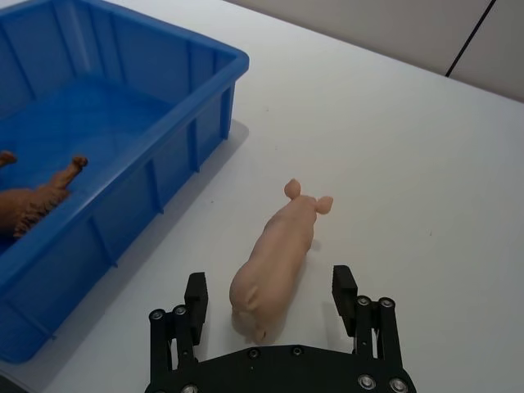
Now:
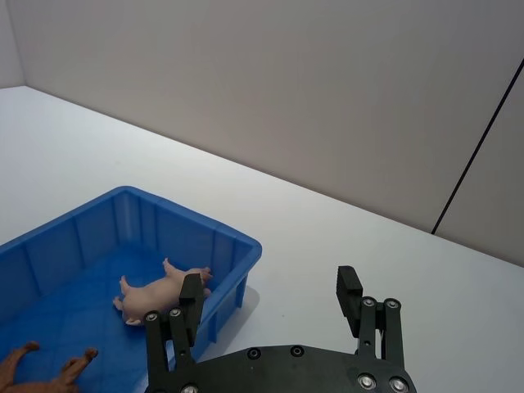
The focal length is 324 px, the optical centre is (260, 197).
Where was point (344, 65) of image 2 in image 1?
out of view
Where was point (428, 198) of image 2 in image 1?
[449, 29]
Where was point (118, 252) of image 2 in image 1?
[77, 85]
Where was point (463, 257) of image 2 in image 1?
[481, 95]
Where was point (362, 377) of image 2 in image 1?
on the gripper
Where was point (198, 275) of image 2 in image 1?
moved
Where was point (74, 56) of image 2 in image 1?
out of view
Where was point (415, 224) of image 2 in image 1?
[428, 66]
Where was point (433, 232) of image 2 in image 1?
[447, 74]
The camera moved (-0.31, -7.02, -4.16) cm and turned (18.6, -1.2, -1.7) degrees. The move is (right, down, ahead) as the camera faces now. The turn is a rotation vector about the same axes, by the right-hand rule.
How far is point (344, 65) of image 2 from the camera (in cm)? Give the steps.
In image 1: out of view, so can't triangulate
Depth by eye ~ 45.8 cm
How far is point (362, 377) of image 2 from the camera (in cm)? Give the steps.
In image 1: it moves with the camera, so can't triangulate
Depth by eye ~ 10.2 cm
